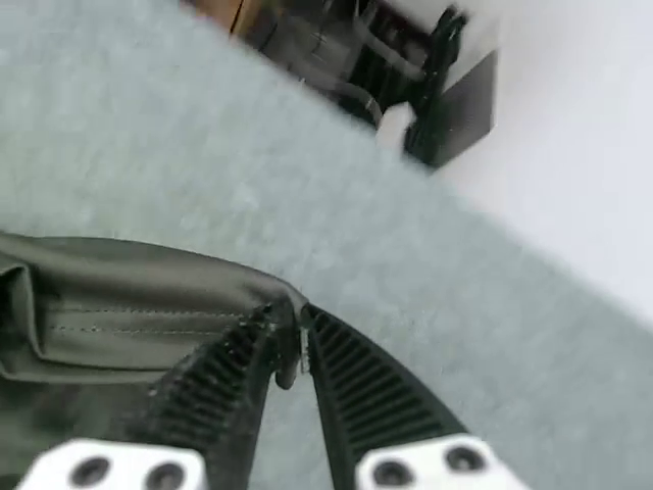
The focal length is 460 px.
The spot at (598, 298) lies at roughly 404 mm from the camera.
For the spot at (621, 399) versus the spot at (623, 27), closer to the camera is the spot at (621, 399).
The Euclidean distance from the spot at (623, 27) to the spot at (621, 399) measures 500 mm.
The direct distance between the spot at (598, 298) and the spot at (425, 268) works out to 170 mm.
